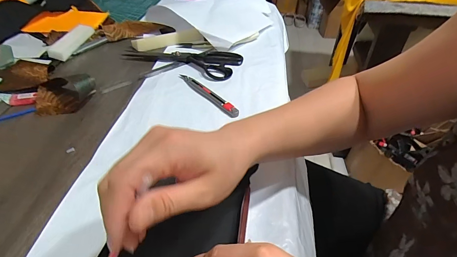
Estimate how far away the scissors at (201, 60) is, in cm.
57.7
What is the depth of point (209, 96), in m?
0.486
